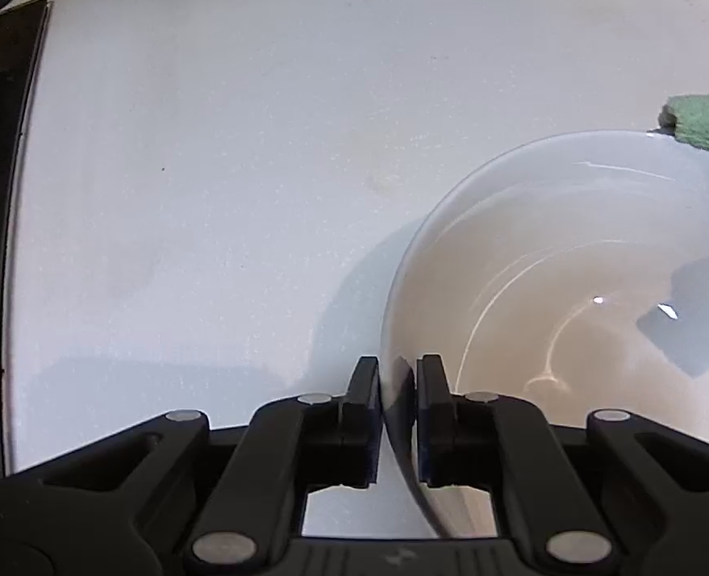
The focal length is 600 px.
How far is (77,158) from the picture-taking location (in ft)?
0.950

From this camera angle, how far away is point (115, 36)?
1.104 ft

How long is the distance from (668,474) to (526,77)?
26.8cm

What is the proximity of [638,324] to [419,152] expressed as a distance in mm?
134

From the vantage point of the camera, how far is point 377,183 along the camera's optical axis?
0.889 feet

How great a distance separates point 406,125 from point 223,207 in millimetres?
97

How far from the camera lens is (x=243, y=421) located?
223mm

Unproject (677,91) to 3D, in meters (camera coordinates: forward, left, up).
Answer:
(0.295, -0.181, 0.109)

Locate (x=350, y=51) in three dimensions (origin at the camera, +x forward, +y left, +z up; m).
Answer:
(0.316, 0.004, 0.129)

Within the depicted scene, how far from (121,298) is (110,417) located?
0.173ft

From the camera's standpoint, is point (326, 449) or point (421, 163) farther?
point (421, 163)

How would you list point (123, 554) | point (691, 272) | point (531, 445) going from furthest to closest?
1. point (691, 272)
2. point (531, 445)
3. point (123, 554)

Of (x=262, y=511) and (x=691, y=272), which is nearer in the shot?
(x=262, y=511)

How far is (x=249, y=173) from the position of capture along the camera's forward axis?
0.911 ft

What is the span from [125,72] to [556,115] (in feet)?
0.793

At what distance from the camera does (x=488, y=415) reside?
0.338ft

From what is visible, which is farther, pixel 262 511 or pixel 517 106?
pixel 517 106

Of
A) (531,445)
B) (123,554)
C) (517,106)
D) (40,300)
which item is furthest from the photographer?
(517,106)

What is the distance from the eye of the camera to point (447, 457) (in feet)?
0.329

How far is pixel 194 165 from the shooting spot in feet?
0.923

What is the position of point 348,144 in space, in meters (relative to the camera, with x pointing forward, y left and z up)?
(0.282, 0.004, 0.067)

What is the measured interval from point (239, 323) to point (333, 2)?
21.2cm

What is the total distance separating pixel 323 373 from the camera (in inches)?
9.04
